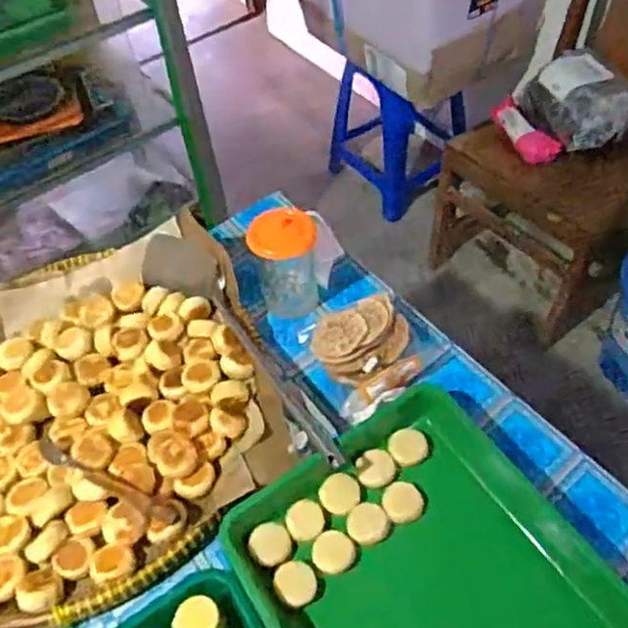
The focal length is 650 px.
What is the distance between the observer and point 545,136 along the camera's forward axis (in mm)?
1351

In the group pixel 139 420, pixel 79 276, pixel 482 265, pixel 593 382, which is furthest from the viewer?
pixel 482 265

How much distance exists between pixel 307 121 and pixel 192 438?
204.5 centimetres

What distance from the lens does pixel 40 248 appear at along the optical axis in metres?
1.523

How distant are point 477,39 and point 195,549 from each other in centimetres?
131.2

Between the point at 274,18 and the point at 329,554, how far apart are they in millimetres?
2332

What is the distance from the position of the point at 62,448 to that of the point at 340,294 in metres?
0.368

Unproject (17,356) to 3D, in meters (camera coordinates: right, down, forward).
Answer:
(-0.338, 0.048, 0.782)

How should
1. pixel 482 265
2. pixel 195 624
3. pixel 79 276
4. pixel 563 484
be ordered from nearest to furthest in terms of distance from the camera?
pixel 195 624, pixel 563 484, pixel 79 276, pixel 482 265

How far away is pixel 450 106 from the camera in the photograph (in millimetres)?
1691

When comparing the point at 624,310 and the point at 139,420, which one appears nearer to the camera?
the point at 139,420

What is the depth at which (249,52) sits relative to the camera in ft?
8.207

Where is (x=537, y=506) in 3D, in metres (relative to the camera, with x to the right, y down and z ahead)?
(0.214, 0.182, 0.613)

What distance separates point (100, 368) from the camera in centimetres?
79.3

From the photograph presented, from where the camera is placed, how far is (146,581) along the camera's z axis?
635 mm

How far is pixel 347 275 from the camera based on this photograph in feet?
2.779

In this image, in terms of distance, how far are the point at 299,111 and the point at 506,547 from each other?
216.9cm

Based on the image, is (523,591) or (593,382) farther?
(593,382)

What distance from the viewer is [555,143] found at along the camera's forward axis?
53.49 inches

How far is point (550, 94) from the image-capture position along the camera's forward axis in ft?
4.384

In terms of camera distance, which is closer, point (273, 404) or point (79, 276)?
point (273, 404)

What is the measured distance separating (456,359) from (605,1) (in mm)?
1207

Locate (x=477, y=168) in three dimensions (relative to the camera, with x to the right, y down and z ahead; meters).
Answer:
(0.429, -0.383, 1.663)
